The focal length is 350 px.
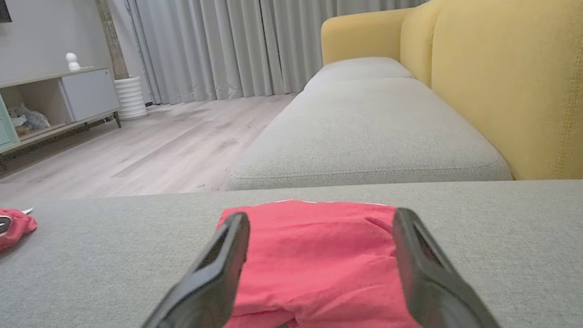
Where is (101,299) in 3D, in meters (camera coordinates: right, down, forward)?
(-0.165, 0.118, 0.309)

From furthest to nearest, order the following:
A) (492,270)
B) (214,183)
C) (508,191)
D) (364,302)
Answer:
(214,183), (508,191), (492,270), (364,302)

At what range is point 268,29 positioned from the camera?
3753 millimetres

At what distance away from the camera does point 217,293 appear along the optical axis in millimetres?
85

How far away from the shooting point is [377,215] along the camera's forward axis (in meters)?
0.30

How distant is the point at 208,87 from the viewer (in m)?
4.05

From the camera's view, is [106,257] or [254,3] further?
[254,3]

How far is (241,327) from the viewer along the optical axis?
0.743 ft

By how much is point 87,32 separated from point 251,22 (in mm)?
1486

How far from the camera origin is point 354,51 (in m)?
2.83

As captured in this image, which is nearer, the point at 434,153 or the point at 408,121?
the point at 434,153

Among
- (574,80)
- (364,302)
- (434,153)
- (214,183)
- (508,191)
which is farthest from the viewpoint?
(214,183)

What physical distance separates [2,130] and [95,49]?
4.853 feet

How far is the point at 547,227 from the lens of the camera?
0.32m

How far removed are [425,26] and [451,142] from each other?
1168 mm

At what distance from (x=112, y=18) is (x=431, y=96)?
3422mm

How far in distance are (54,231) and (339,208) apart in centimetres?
37.6

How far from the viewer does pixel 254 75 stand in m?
3.92

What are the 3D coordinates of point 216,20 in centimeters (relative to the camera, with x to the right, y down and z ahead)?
(-75.5, -145.7, 381.0)

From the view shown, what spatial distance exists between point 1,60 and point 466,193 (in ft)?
10.23

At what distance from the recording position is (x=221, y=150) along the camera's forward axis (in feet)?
6.96

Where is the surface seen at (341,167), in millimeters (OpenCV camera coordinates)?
(95, 8, 671)

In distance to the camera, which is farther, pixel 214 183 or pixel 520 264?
pixel 214 183
